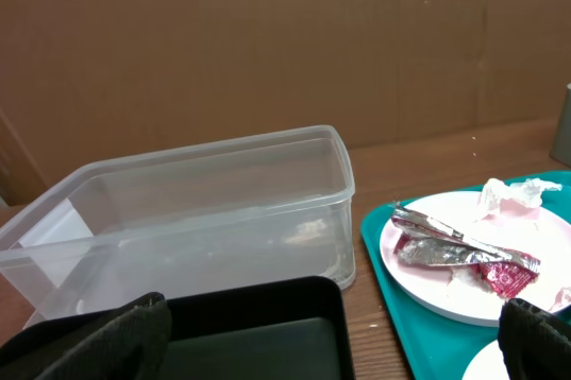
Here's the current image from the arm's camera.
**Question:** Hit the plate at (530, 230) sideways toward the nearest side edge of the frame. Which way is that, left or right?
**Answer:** Right

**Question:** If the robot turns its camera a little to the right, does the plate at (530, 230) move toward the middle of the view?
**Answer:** Yes

